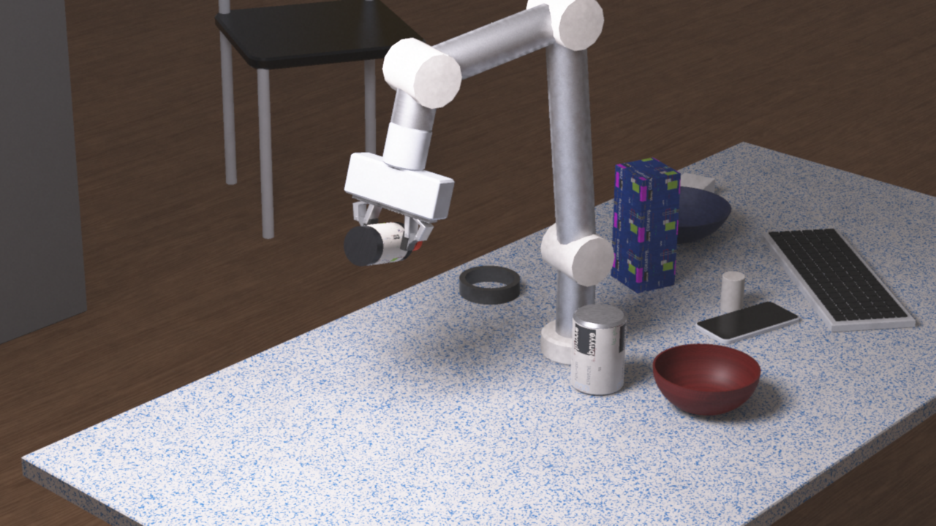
Operator: From the camera, how far is the bottle near <376, 244> (centimeters)? Answer in JSON.
Robot: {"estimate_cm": 256}
Operator: Tell me whether the surface at <417, 261> is closer to the camera than the cylinder near <732, 291>. Answer in JSON.
Robot: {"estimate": false}
Operator: From the camera's point of view, is the phone near <746, 322> more than 700 cm away? Answer in JSON.
Robot: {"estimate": false}
Operator: Roughly how far is the cylinder near <732, 291> from the surface at <779, 233> in the actual scene (centimeters)? Answer in JSON.
Robot: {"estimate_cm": 30}
Operator: More than 460 cm between the camera and the surface at <389, 52>? Answer in JSON.
Robot: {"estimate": false}
Operator: Depth reading at the box near <645, 224> (centimeters)? Answer in JSON.
Robot: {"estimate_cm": 302}
Operator: How far does the camera sit from the surface at <719, 299> (centimeters)? Answer in JSON.
Robot: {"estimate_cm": 304}
Operator: From the camera, how far is the surface at <886, 248> (centimeters)? Answer in JSON.
Robot: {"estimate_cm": 324}
